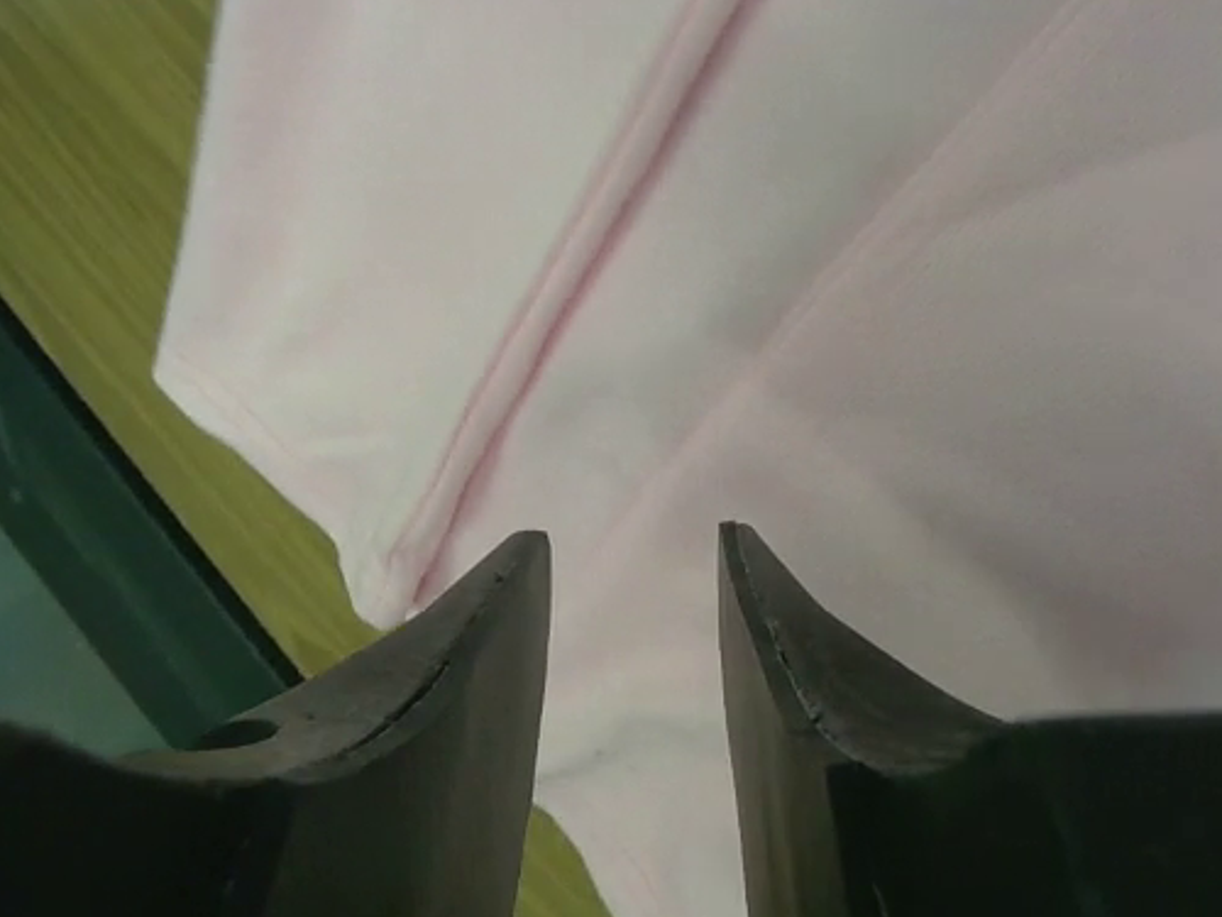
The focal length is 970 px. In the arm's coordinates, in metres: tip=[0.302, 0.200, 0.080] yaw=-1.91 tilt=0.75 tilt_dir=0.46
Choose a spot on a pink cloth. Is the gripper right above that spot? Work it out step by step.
Pink cloth: pixel (981, 196)
Spot straight below the gripper: (784, 438)
Offset right in the picture ≈ 0.035 m
Offset up in the picture ≈ 0.049 m
Picture right, in the arm's axes = (cos(yaw), sin(yaw)) = (cos(-1.91), sin(-1.91)) = (-0.333, -0.943)
Picture up, in the arm's axes = (-sin(yaw), cos(yaw)) = (0.943, -0.333)
Move = offset right * picture right + offset up * picture up = 0.035 * (-0.333, -0.943) + 0.049 * (0.943, -0.333) = (0.035, -0.049) m
New position = tip + move = (0.302, 0.200) + (0.035, -0.049) = (0.337, 0.151) m
Length of the move = sqrt(0.035^2 + (-0.049)^2) = 0.060 m
Lined up (within 0.02 m)? 0.060 >= 0.02, so no
